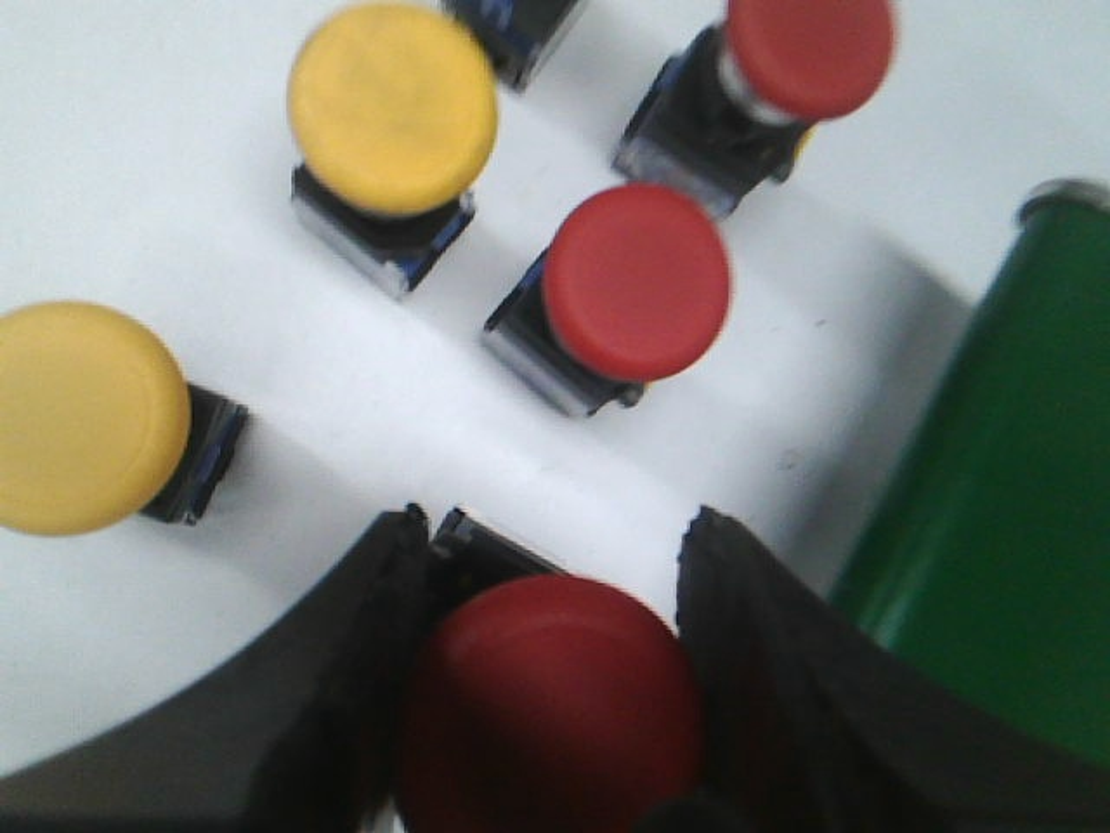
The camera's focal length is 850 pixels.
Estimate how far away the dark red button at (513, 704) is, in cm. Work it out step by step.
True size ~ 3.7 cm
Edges: (406, 704), (699, 704)
Size in the image = 699 - 406 = 293 px
Distance = focal length * true size / size in the image = 850 * 3.7 / 293 = 10.7 cm
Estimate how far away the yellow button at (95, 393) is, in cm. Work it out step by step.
True size ~ 3.6 cm
Edges: (95, 306), (95, 528)
Size in the image = 528 - 306 = 222 px
Distance = focal length * true size / size in the image = 850 * 3.6 / 222 = 13.8 cm
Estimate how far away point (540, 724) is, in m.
0.10
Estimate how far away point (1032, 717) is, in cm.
18.2
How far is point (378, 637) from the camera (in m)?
0.10
